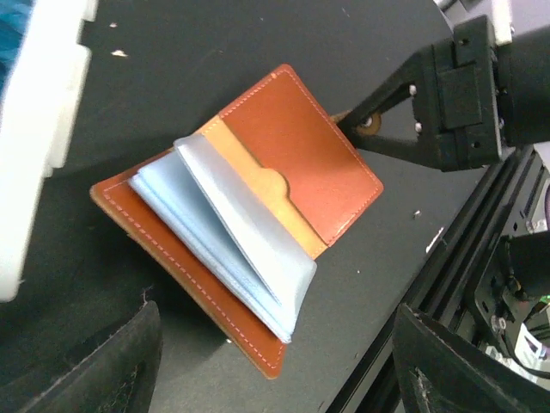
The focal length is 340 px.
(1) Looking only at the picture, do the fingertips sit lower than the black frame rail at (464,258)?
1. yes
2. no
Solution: 1. yes
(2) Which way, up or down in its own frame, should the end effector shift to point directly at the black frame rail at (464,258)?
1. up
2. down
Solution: 2. down
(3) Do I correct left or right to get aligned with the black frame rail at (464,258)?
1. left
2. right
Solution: 2. right
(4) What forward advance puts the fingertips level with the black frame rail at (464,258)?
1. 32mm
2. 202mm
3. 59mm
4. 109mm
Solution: 2. 202mm
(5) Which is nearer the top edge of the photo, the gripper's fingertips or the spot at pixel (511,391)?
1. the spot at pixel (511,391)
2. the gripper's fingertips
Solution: 2. the gripper's fingertips
